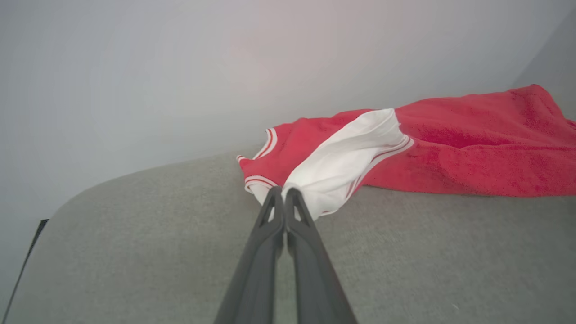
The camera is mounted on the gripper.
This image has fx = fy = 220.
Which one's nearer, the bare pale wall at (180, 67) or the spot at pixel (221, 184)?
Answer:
spot at pixel (221, 184)
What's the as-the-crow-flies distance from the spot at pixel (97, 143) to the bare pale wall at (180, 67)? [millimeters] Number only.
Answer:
252
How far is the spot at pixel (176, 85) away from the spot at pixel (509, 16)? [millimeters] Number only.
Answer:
558
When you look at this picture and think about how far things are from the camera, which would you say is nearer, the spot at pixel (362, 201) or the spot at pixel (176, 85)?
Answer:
spot at pixel (362, 201)
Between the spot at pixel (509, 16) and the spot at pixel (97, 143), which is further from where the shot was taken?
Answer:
spot at pixel (97, 143)
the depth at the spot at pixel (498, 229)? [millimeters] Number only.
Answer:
192
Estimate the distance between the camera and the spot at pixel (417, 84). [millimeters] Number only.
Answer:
428
